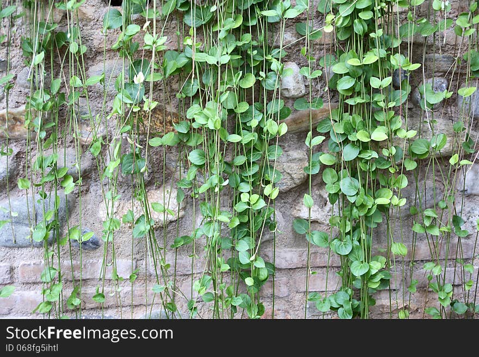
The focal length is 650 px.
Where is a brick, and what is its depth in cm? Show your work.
Pixel: (66, 268)
Edges: (18, 272), (134, 265)
Span in pixels = √((134 - 18)² + (272 - 265)²) = 116 px
Actual span ≈ 27.1 cm
Depth = focal length · actual span / span in pixels = 650 · 27.1 / 116 = 151.9 cm
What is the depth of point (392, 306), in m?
1.586
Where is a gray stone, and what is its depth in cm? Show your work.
Pixel: (153, 196)
Edges: (97, 211), (184, 202)
Span in pixels = √((184 - 97)² + (211 - 202)²) = 87 px
Actual span ≈ 20.4 cm
Depth = focal length · actual span / span in pixels = 650 · 20.4 / 87 = 152.4 cm
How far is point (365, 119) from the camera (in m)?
1.454
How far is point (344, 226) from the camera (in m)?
1.470
